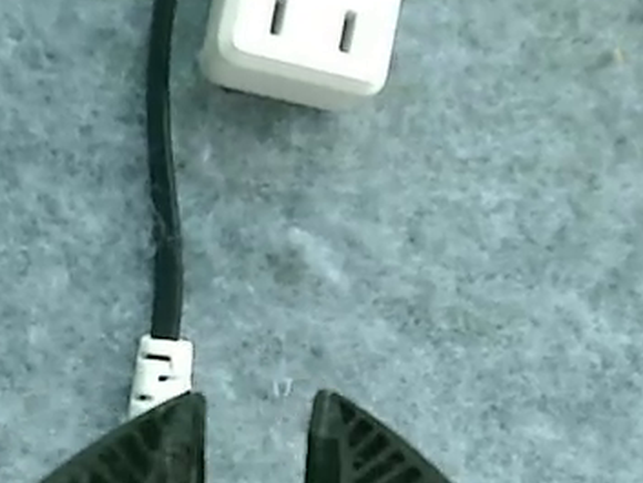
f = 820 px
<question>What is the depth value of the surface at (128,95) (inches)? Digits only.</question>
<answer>5.7</answer>
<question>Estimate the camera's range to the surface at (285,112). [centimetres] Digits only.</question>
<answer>15.2</answer>
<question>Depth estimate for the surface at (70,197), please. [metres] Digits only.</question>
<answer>0.142</answer>
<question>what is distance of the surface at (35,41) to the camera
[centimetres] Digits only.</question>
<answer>13.9</answer>
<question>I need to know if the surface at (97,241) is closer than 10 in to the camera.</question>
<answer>Yes</answer>
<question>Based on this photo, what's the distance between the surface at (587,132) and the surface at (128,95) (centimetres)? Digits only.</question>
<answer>9.0</answer>
